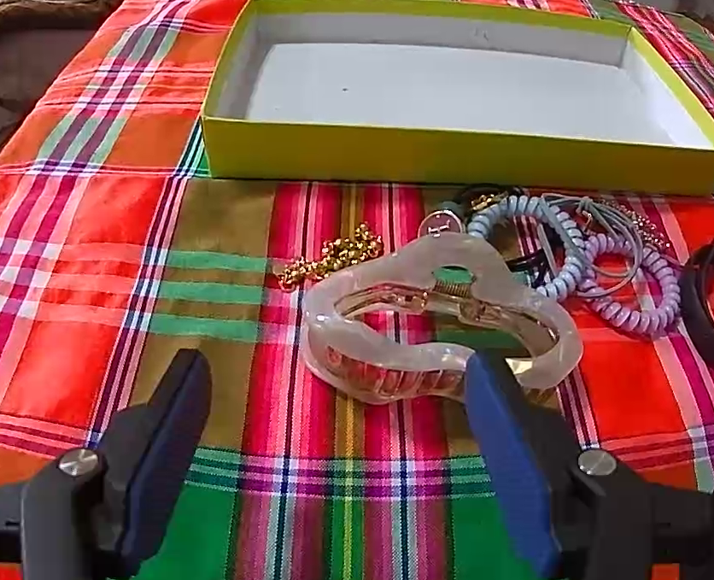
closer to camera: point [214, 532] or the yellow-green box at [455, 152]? point [214, 532]
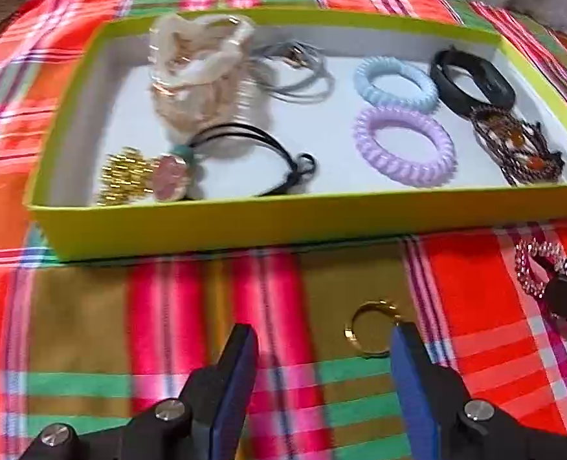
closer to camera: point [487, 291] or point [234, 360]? point [234, 360]
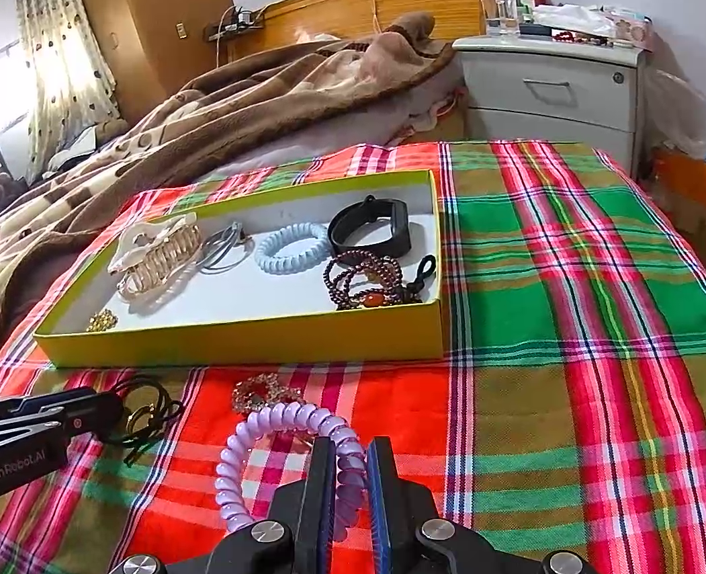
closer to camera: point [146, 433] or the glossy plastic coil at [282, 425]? the glossy plastic coil at [282, 425]
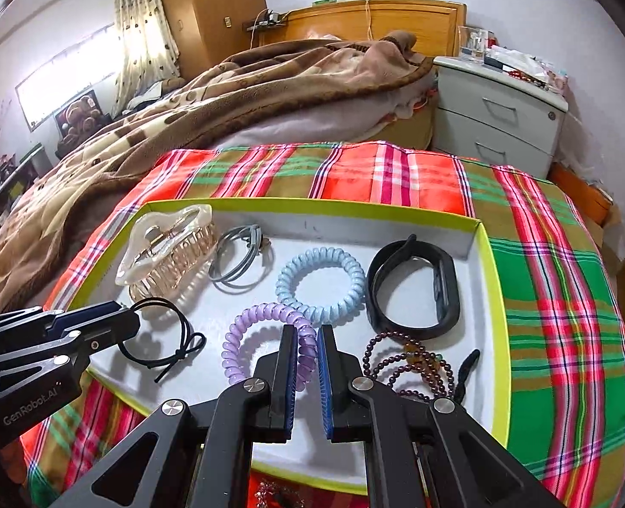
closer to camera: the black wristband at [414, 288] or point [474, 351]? point [474, 351]
